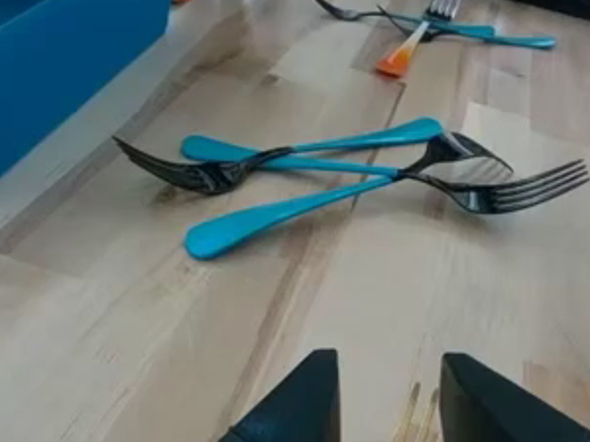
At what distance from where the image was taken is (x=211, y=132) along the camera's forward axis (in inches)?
14.14

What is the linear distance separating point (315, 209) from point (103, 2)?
162 millimetres

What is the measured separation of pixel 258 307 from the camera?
0.253 m

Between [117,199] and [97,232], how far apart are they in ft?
0.082

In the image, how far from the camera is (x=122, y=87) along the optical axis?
386 millimetres

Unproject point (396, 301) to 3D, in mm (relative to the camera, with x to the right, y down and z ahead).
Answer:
(43, 34, 267)

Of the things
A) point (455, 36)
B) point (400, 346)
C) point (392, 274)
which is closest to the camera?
point (400, 346)

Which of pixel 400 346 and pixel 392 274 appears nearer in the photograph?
pixel 400 346

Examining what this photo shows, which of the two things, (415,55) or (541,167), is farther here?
(415,55)

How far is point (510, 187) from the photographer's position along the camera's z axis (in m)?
0.335

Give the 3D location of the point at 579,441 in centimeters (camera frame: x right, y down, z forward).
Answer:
(3.2, 2.5, 6.9)

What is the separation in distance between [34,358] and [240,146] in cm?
16.9

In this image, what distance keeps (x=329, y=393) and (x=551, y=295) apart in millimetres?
228

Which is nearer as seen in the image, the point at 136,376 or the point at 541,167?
the point at 136,376

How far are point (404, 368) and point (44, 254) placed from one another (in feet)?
0.492

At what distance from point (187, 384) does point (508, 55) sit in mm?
420

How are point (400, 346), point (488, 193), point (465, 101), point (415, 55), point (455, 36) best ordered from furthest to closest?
point (455, 36) > point (415, 55) > point (465, 101) > point (488, 193) > point (400, 346)

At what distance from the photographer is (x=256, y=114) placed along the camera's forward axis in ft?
1.251

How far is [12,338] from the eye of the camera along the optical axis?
22.5cm

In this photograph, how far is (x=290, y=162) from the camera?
0.337m

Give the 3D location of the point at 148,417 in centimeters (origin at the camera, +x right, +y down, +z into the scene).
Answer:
(-4.7, 6.4, 20.6)

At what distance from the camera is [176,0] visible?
1.677 ft

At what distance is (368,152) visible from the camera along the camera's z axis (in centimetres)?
36.5
